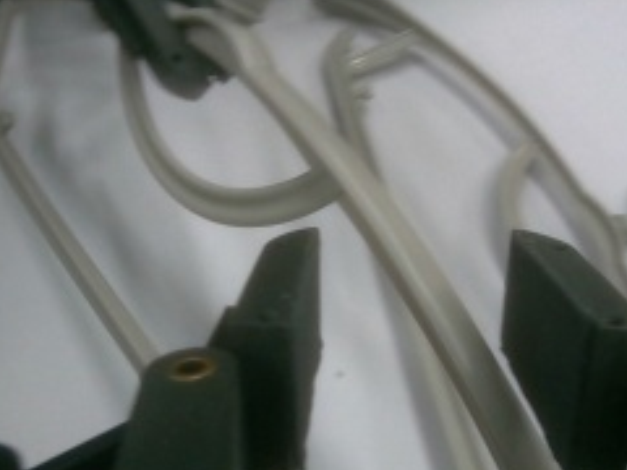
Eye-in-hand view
<question>How far from the camera would you say the surface at (82, 298) is?</question>
<answer>0.247 metres</answer>
<question>Estimate the camera's range to the surface at (317, 14).</question>
<answer>0.364 metres</answer>
<question>Does the camera see the surface at (113, 199) from a shorter distance than the surface at (61, 63)? Return a boolean.</question>
<answer>True</answer>
<question>Looking at this photo, what's the depth of the surface at (100, 197)?</question>
<answer>0.280 metres</answer>
<question>Estimate how far from the lens the surface at (100, 147) is.</question>
<answer>0.299 metres</answer>
<question>Camera distance of the surface at (536, 40)?</question>
<answer>0.343 metres</answer>
